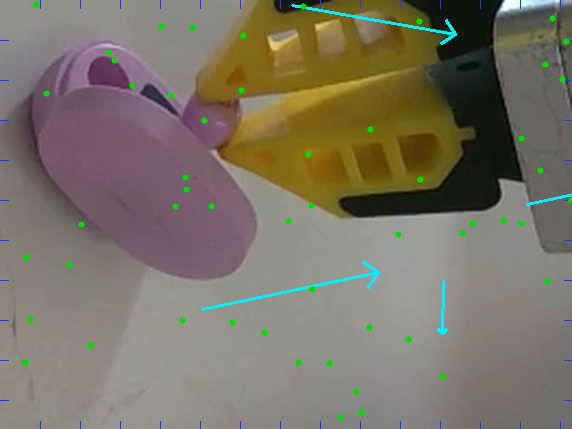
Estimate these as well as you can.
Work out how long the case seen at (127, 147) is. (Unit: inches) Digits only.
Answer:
2.8
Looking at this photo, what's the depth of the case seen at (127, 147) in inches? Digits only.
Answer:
7.4
